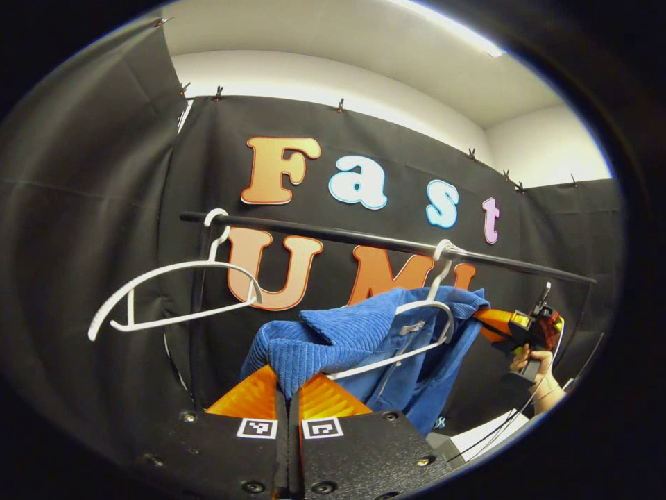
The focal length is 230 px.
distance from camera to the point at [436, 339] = 30.4 cm
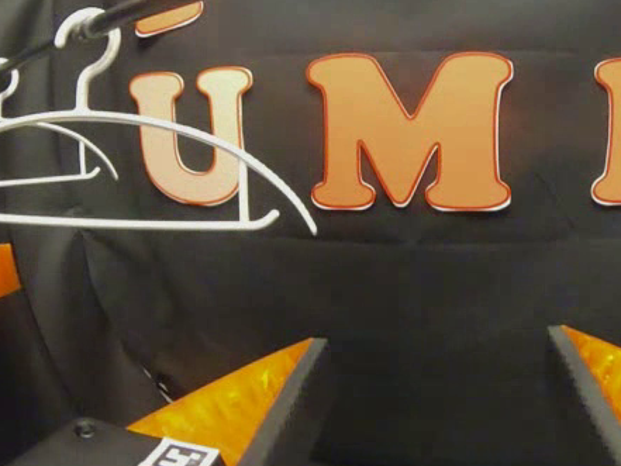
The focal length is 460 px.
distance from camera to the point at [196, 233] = 96.5 cm
